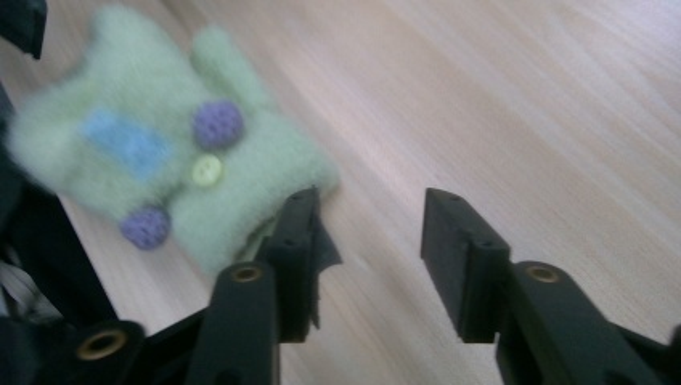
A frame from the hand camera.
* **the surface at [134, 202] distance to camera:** 12 cm
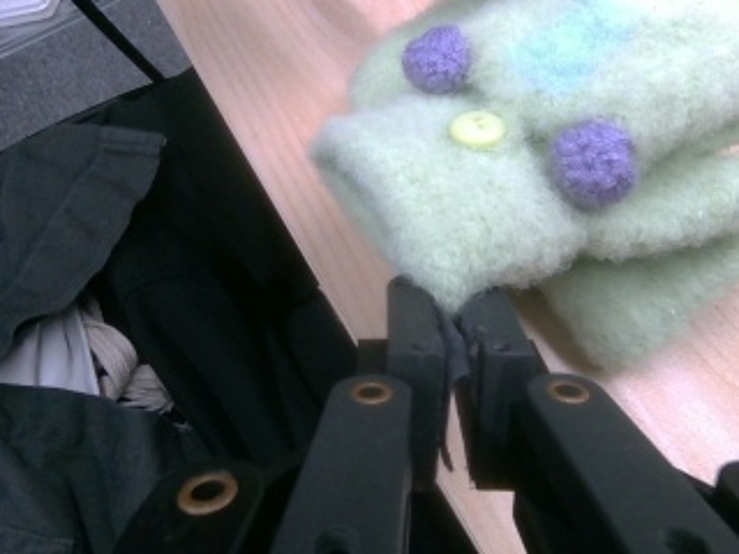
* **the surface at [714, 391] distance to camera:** 12 cm
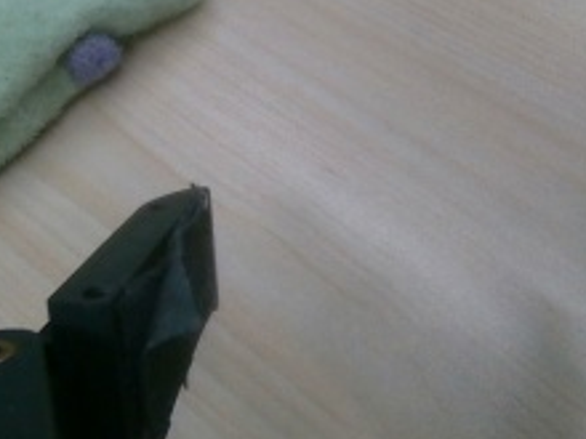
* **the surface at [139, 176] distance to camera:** 15 cm
